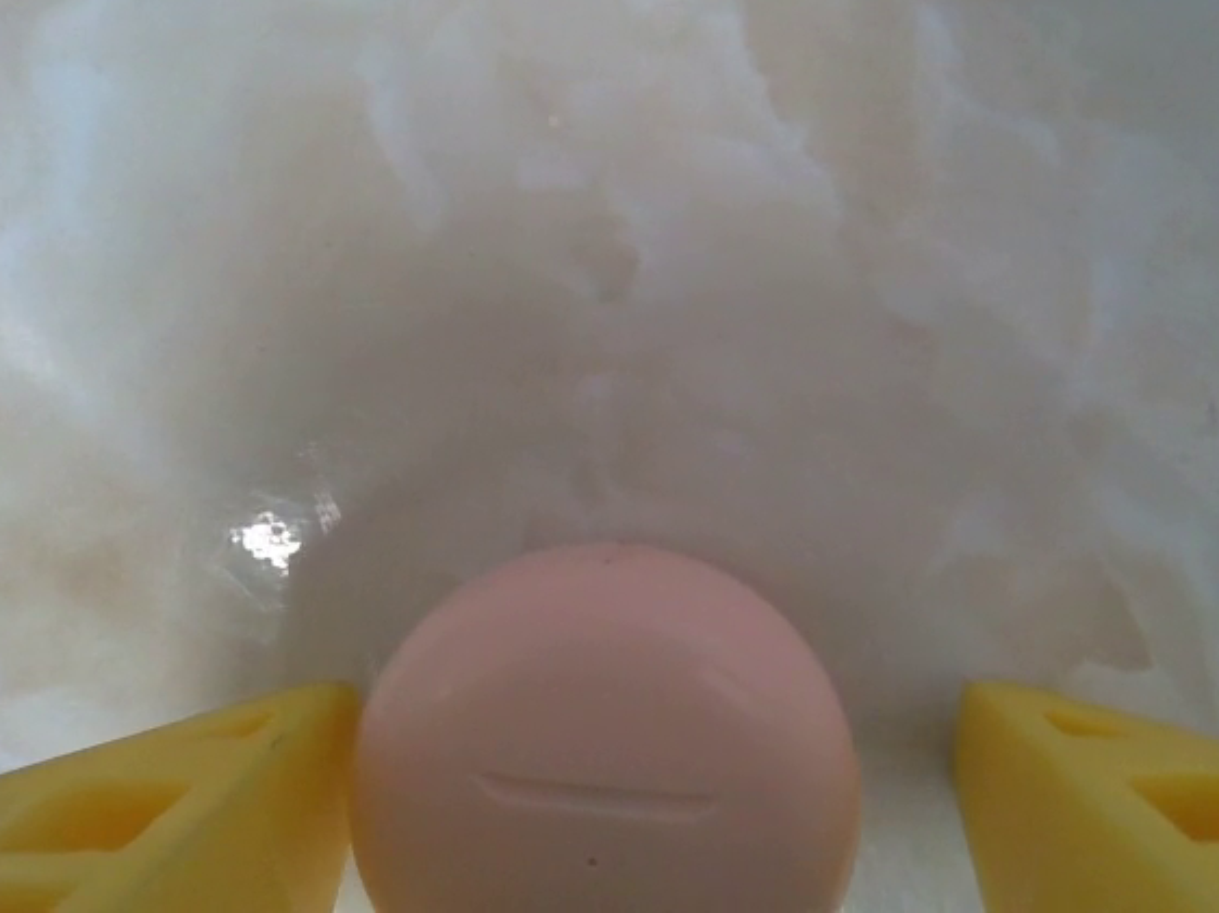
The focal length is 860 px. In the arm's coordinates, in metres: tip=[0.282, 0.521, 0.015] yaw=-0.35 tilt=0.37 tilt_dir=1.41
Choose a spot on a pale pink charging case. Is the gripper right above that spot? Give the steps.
Pale pink charging case: at (601, 734)
Going straight down, the gripper lands at: (659, 723)
Error right in the picture ≈ -0.004 m
Error up in the picture ≈ 0.008 m
Picture right, in the arm's axes = (cos(yaw), sin(yaw)) = (cos(-0.35), sin(-0.35)) = (0.939, -0.343)
Picture up, in the arm's axes = (-sin(yaw), cos(yaw)) = (0.343, 0.939)
Move = error right × picture right + error up × picture up = -0.004 × (0.939, -0.343) + 0.008 × (0.343, 0.939) = (-0.001, 0.009) m
Goal = tip + move = (0.282, 0.521) + (-0.001, 0.009) = (0.281, 0.530) m
Length of the move = √((-0.001)² + 0.009²) = 0.009 m
Lined up (within 0.02 m)? 0.009 < 0.02, so yes
